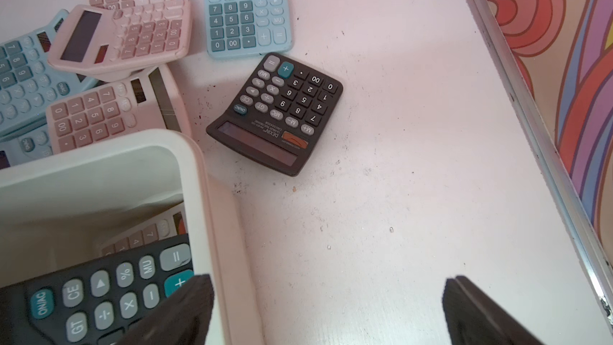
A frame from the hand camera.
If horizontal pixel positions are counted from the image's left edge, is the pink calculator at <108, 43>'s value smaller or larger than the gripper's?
smaller
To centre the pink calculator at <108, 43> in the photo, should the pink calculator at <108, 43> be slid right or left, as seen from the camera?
right
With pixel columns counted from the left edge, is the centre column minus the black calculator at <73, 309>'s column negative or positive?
positive
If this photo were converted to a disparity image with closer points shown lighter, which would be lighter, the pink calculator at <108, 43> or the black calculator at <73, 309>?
the black calculator
